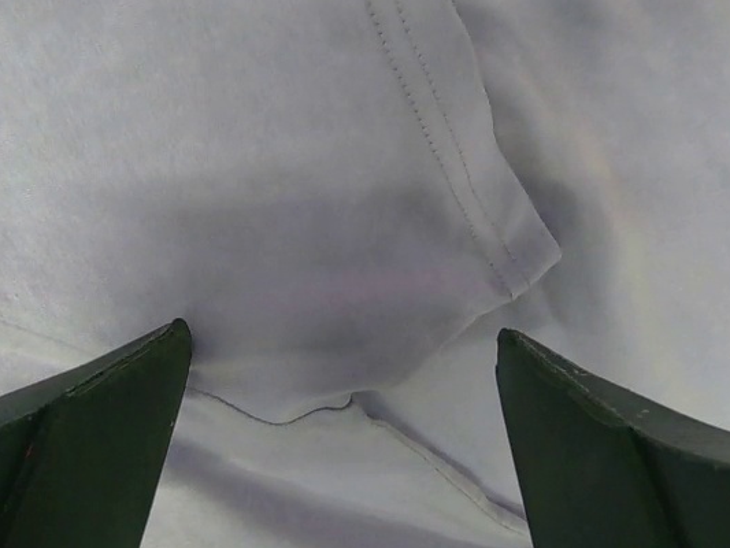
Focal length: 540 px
What depth would a depth sensor at the camera report for the surface at <441, 173>? (Unit: cm) Round it.

About 16 cm

What's the depth to the surface at <336, 470>? (Unit: cm) Round it.

About 18 cm

Please determine whether the surface at <725, 304> is closer to the camera than the surface at <323, 81>.

No

Please report the distance between the lens and the surface at <49, 271>. (Unit: cm) Round it.

About 15 cm

What is the distance between the camera and the surface at <33, 211>? (Unit: cm) Round it.

About 14 cm

How far is the surface at <653, 397> from me, looking through this camera? (Unit: cm) Round it.

About 20 cm

The surface at <336, 470> to the surface at <49, 271>, how far? (Unit: cm) Round it.

About 11 cm

